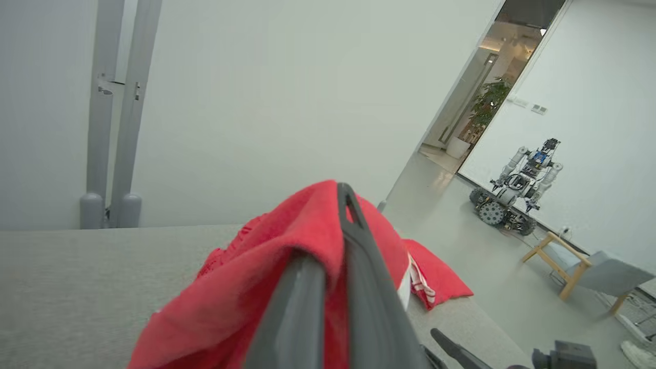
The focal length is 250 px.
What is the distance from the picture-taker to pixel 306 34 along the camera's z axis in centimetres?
58.6

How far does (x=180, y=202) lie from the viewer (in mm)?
652

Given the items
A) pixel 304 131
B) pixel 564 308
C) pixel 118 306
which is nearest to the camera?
pixel 118 306

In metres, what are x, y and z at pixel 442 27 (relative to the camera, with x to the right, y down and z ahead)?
(0.371, -0.481, 0.795)

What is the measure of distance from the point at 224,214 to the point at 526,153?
10.411 ft

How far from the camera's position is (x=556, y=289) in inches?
68.87

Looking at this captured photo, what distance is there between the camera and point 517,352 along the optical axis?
45.3 centimetres

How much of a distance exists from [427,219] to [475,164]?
1.891 meters

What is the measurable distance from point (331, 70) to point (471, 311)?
656 millimetres

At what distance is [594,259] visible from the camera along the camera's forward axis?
57.15 inches

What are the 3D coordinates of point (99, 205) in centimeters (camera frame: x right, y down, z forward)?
(-50.6, 6.7, 53.2)

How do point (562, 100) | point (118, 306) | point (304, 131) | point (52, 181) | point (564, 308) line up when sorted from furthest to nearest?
point (562, 100)
point (564, 308)
point (304, 131)
point (52, 181)
point (118, 306)

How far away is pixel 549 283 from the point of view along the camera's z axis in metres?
1.786

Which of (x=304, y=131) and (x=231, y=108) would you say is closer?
(x=231, y=108)

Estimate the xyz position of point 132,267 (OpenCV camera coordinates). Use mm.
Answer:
(-232, 110, 287)

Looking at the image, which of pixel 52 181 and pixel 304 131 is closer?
pixel 52 181

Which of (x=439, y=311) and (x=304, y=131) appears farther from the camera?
(x=304, y=131)

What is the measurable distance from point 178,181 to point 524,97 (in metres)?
3.757

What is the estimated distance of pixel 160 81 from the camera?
0.483 m

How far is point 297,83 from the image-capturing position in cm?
64.2

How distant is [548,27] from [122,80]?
4.097 meters

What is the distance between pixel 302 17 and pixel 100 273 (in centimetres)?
58.8

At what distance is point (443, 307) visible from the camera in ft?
1.529
